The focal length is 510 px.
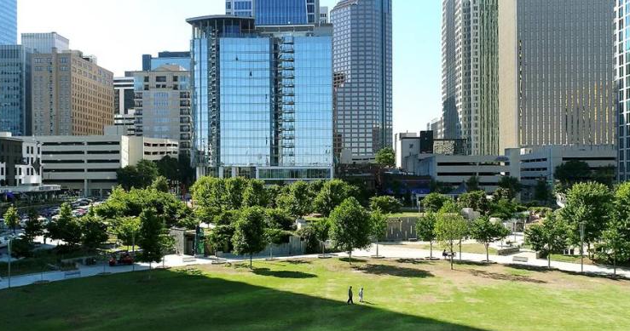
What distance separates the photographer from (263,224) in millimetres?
66169

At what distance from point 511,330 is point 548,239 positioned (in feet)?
119

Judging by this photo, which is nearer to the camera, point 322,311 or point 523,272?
point 322,311

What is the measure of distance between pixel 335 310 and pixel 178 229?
40.5m

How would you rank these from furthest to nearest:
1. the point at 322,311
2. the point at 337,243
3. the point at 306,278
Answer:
the point at 337,243 > the point at 306,278 > the point at 322,311

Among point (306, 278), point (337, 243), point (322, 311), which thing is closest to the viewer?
point (322, 311)

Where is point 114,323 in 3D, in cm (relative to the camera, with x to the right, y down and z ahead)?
(-1480, 1171, 3759)

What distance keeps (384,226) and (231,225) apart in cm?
2288

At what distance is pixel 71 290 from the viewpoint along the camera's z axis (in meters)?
49.2

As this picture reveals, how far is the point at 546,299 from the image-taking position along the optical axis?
4676 cm

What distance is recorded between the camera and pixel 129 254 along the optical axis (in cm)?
6571

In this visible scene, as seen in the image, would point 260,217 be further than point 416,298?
Yes

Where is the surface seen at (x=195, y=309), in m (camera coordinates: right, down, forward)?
(-9.79, 11.80, 41.83)

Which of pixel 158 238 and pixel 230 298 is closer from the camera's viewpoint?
pixel 230 298

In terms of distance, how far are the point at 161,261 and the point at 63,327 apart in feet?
90.9

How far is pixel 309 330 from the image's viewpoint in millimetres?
35859

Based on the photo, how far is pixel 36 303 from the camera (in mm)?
44157

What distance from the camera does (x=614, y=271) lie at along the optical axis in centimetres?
6052

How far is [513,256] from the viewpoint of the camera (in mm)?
71645

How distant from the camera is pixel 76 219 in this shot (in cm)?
7006

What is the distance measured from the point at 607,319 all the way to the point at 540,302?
6139 mm

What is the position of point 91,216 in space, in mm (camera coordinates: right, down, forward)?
(-32800, 7519, 74937)

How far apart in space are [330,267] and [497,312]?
25.6 metres
